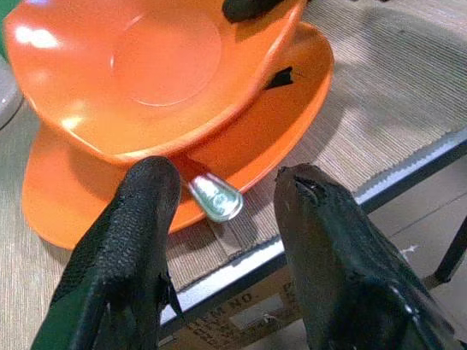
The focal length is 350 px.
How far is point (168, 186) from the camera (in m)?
0.09
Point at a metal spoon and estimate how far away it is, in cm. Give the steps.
Location: (215, 196)
Edge pixels: (196, 202), (216, 176)
Apparent size = √((216 − 196)² + (202 − 176)²) = 33 px
Real size ≈ 1.8 cm
Depth = focal length × real size / apparent size = 350 × 1.8 / 33 = 19.1 cm
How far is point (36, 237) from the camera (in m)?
0.23
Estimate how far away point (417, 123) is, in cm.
18.4
